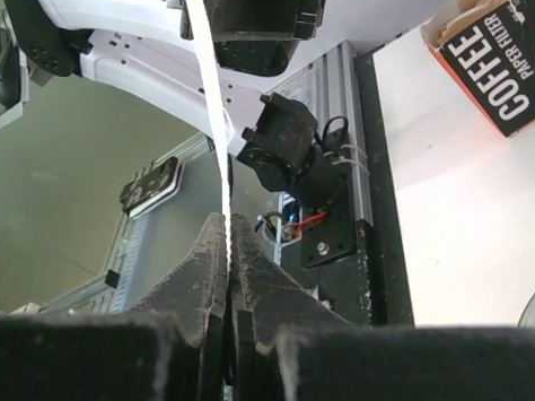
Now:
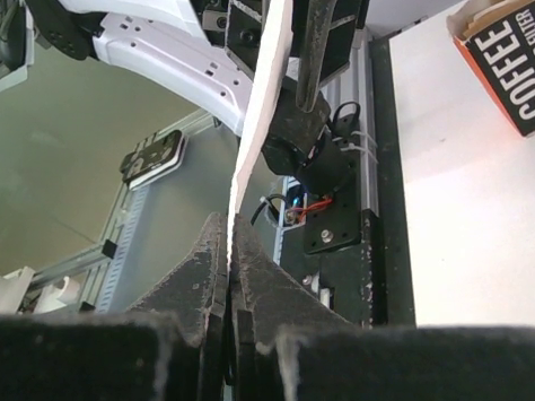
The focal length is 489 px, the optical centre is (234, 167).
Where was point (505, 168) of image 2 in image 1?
[491, 169]
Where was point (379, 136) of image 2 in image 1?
[369, 147]
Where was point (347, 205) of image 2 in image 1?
[341, 216]
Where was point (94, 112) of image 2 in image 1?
[91, 145]
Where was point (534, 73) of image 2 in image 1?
[509, 75]
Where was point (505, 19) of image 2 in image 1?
[474, 25]
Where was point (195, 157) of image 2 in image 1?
[193, 182]
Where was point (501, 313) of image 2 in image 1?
[498, 311]
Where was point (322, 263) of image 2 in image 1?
[320, 276]
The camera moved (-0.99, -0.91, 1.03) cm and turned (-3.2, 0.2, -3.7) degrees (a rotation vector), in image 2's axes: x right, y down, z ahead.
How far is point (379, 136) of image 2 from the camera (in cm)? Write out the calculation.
In image 1: (369, 147)
Lens distortion: small
Without the rotation = (369, 147) rotated by (3.2, -0.2, 3.7) degrees = (370, 128)
Parallax in x = 370 - 379 = -9 px, too small to triangulate
Depth by eye: about 60.5 cm
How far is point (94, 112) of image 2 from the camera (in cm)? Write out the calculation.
In image 1: (91, 145)
Lens distortion: small
Without the rotation = (91, 145) rotated by (3.2, -0.2, 3.7) degrees = (91, 108)
Parallax in y = 108 - 112 = -4 px, too small to triangulate
Depth by eye: about 111.4 cm
